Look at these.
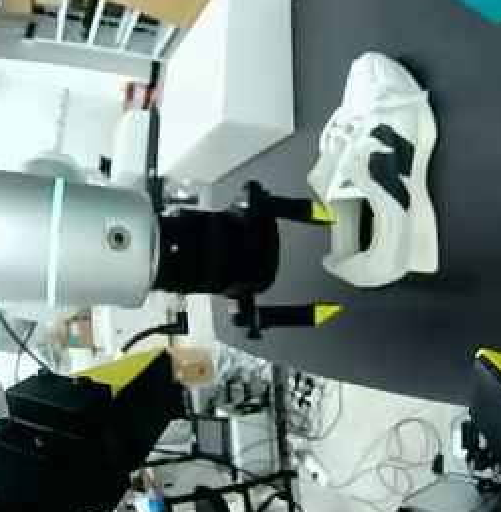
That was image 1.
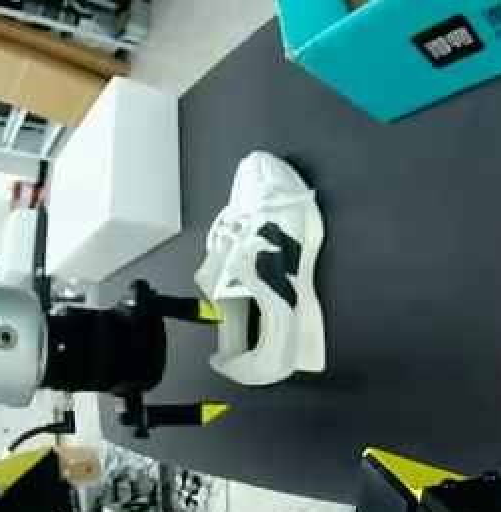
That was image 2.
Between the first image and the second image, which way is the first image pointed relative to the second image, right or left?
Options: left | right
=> left
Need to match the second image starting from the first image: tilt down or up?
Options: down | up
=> up
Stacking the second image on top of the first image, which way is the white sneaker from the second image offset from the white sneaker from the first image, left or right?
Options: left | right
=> left
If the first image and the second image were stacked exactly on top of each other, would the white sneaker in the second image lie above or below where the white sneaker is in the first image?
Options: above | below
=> below
